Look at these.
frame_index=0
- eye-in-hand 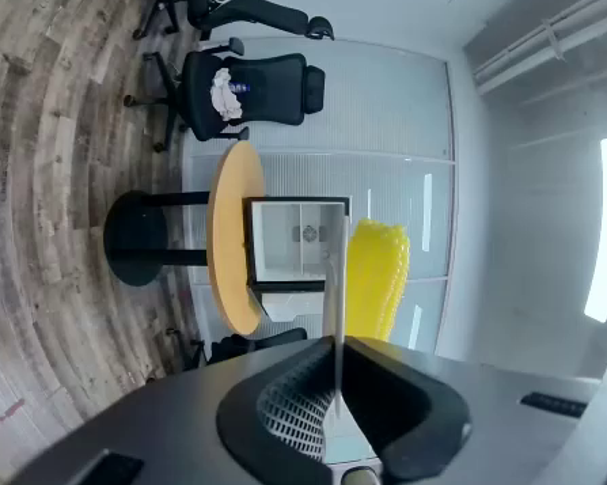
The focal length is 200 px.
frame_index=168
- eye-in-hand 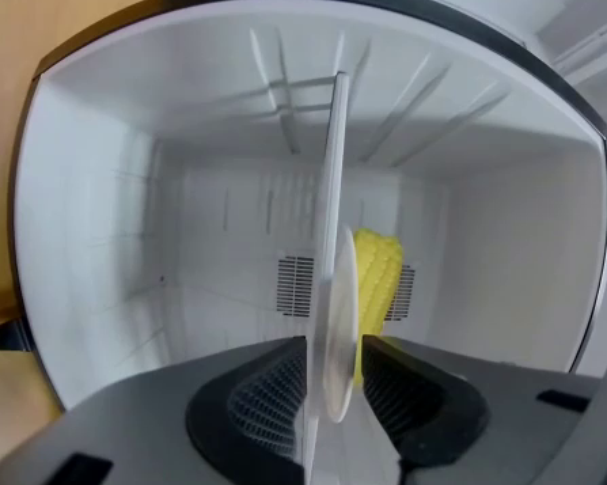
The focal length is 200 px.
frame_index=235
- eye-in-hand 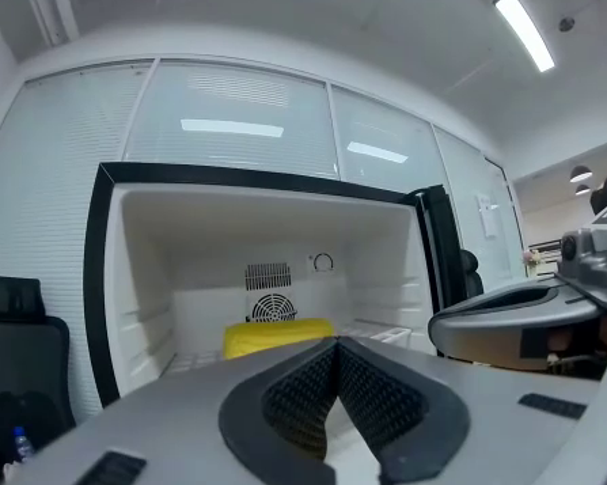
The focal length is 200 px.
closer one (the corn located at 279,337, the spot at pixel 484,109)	The corn located at 279,337
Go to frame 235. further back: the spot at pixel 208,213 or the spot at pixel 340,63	The spot at pixel 340,63
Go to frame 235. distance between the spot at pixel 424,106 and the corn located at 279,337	222 cm
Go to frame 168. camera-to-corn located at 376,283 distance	12 cm
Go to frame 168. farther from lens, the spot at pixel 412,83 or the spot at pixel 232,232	The spot at pixel 232,232
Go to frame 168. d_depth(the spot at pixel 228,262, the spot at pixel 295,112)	14 cm
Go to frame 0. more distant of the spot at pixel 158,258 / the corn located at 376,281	The spot at pixel 158,258
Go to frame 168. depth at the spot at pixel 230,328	28 cm
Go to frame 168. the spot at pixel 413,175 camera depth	24 cm
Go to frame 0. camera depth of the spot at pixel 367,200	149 cm
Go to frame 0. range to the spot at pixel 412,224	151 cm
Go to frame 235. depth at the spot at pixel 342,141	107 cm
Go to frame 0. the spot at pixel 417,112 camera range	137 cm
